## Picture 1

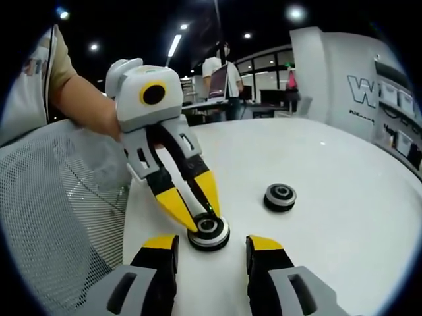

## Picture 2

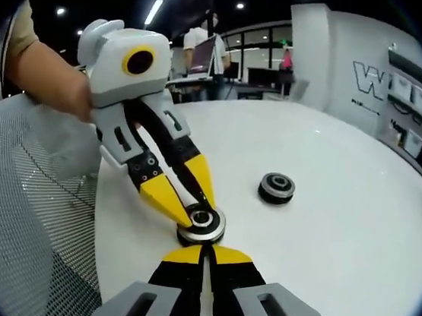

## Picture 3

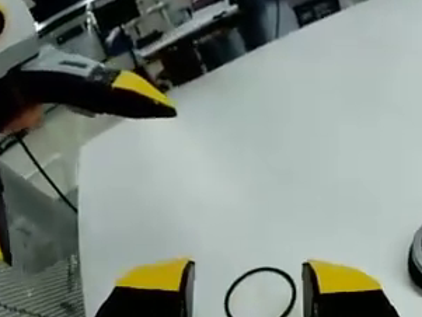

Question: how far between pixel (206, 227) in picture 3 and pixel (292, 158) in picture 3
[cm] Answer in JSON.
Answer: {"result_cm": 9.7}

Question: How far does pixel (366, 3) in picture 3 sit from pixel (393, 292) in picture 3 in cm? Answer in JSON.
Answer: {"result_cm": 86.4}

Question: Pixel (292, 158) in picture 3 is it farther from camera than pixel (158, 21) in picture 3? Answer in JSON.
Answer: {"result": false}

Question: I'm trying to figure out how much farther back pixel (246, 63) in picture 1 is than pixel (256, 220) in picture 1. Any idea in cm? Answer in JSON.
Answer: {"result_cm": 300.0}

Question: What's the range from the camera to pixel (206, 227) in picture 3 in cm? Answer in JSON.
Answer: {"result_cm": 23.2}

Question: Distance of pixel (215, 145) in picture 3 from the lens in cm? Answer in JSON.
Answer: {"result_cm": 34.0}

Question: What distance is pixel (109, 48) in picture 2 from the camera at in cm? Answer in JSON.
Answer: {"result_cm": 7.4}

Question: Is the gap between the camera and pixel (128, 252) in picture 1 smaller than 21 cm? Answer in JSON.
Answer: {"result": true}

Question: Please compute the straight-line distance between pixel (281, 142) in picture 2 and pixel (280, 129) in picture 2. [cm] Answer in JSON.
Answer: {"result_cm": 11.0}

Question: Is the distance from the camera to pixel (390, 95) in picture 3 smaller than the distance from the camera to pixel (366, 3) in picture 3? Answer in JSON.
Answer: {"result": true}

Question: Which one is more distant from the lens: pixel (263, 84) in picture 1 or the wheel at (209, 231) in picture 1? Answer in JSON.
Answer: {"result": "pixel (263, 84) in picture 1"}

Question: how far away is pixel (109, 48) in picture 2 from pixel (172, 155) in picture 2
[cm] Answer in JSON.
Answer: {"result_cm": 10.4}

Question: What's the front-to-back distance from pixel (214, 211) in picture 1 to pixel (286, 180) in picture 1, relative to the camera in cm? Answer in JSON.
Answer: {"result_cm": 8.1}

